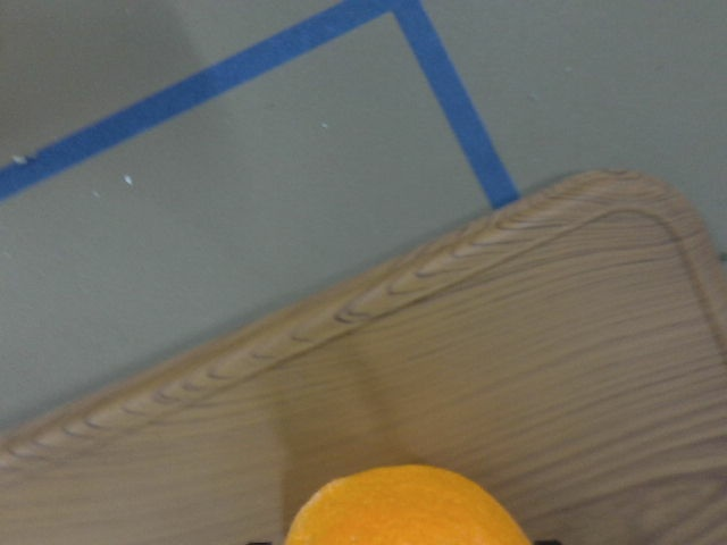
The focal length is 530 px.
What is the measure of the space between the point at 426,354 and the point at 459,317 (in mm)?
15

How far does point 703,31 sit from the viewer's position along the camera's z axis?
0.585 feet

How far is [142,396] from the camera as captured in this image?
0.158 meters

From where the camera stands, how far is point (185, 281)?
172 millimetres

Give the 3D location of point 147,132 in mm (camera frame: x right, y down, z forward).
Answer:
(-71, -47, 174)

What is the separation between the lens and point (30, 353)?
0.561 ft

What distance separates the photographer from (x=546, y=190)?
167mm

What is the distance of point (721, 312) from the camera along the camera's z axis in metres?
0.161

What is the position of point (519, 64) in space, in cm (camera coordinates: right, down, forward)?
(5.2, -7.1, 17.7)

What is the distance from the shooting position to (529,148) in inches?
6.93

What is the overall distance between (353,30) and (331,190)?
5.4 centimetres

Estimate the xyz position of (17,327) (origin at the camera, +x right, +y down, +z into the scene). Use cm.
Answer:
(-11.3, 1.7, 17.1)

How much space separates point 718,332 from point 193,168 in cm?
17.3

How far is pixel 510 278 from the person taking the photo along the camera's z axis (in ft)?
0.527

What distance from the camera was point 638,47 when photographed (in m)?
0.178

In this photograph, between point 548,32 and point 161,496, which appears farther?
point 548,32

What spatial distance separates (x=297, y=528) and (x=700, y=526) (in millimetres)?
123

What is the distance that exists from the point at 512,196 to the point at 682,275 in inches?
2.22

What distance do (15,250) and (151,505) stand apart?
0.093 metres
